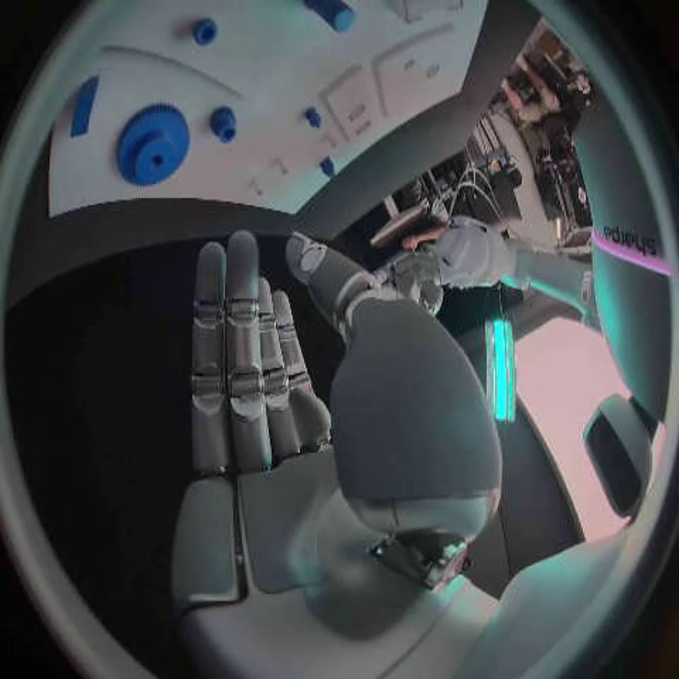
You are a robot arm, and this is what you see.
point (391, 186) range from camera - 51.6 cm
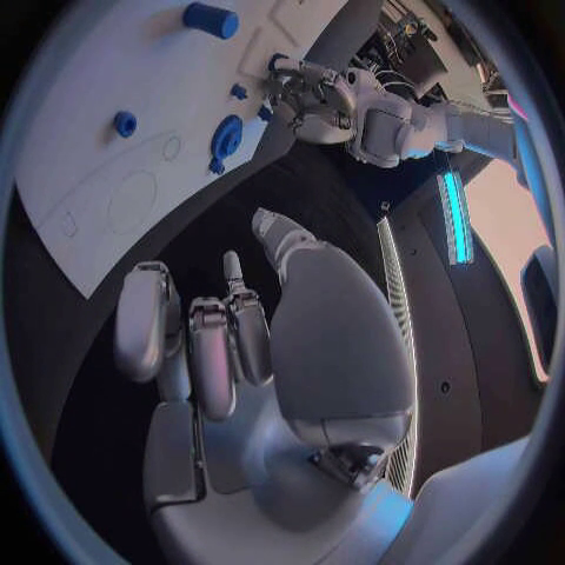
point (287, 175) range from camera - 128.3 cm
